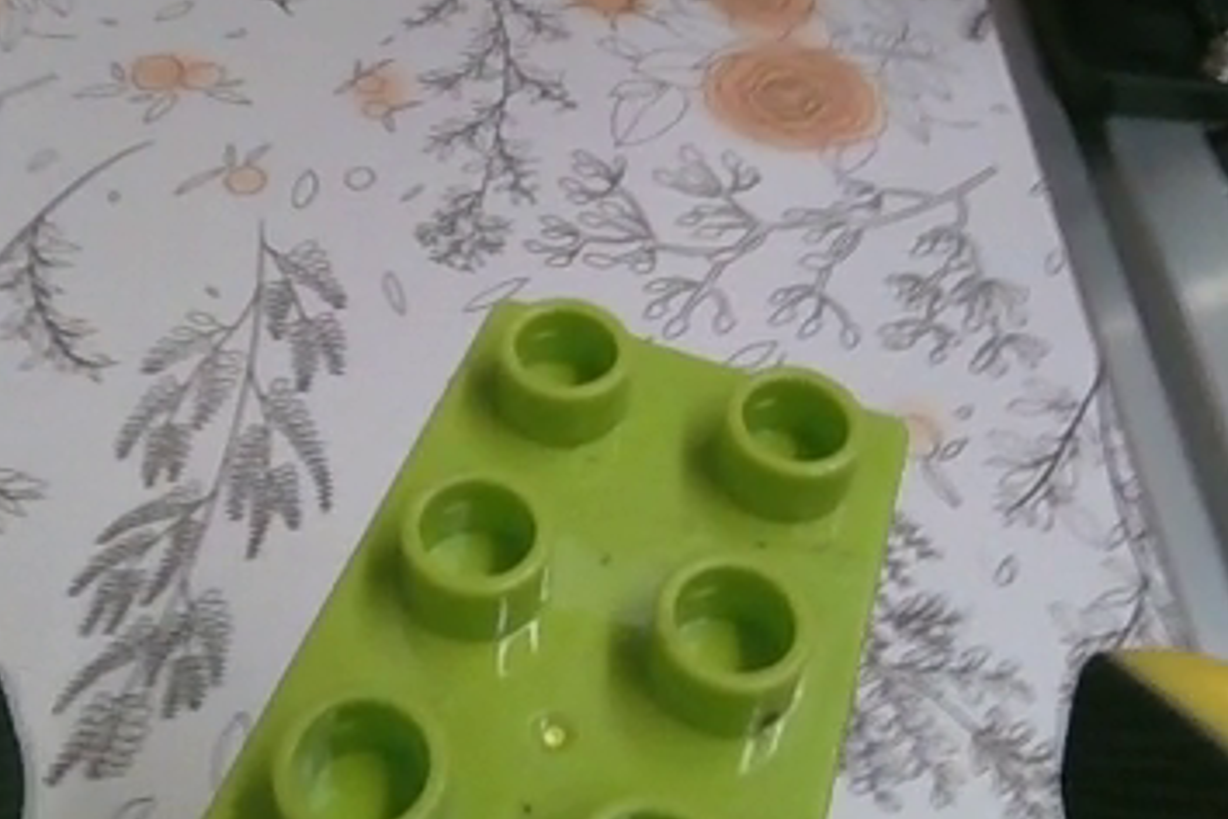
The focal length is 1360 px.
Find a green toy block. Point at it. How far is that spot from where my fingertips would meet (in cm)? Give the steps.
Where the fingertips would meet: at (537, 719), depth ≈ 9.4 cm
Green toy block: at (518, 810), depth ≈ 7.3 cm
Ahead = object depth − fingertip depth = 7.3 − 9.4 = -2.1 cm
Right of the fingertips ≈ -0.1 cm
Down from the fingertips ≈ -0.3 cm
Straight-line distance = √(ahead² + right² + down²) = √((-2.1)² + (-0.1)² + (-0.3)²) = 2.1 cm
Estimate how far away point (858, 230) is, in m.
0.27
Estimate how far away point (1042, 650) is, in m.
0.20
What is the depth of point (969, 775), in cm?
18.5
